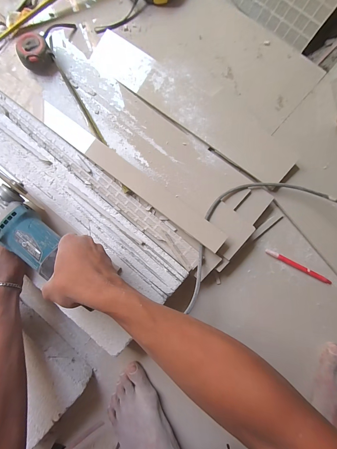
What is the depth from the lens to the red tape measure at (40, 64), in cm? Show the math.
Opposite edges: (37, 32), (103, 143)
Real size across the line of sight ≈ 25.3 cm
Size in the image = √((103 - 37)² + (143 - 32)²) = 129 px
Focal length ≈ 230 px
Depth = focal length × real size / size in the image = 230 × 25.3 / 129 = 45.1 cm
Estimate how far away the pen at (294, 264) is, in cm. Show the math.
Opposite edges: (265, 250), (331, 284)
Real size across the line of sight ≈ 14.5 cm
Size in the image = √((331 - 265)² + (284 - 250)²) = 74 px
Depth = focal length × real size / size in the image = 230 × 14.5 / 74 = 45.1 cm
